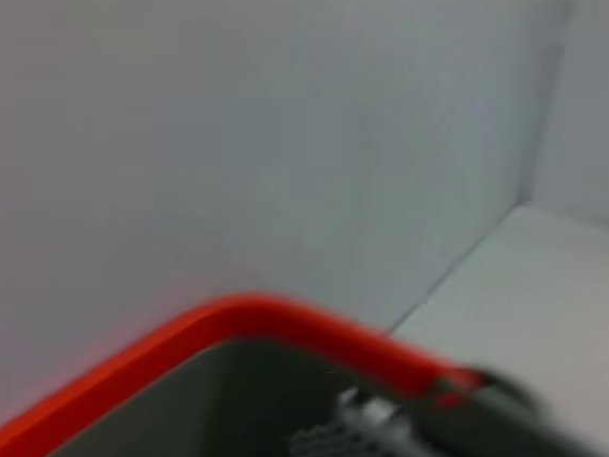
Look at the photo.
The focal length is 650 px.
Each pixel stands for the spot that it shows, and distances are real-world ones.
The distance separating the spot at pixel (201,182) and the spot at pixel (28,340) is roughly 0.112 m.
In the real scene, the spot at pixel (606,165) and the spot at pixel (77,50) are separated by 0.642 m, point to point.
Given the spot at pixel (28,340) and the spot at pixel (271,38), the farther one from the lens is the spot at pixel (271,38).
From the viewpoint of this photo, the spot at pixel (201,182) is 0.335 m away.
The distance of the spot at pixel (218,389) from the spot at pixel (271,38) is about 0.195 m.
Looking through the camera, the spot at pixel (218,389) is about 0.369 m away.
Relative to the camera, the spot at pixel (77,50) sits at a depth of 0.254 m.
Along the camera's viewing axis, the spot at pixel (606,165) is 0.739 m out.
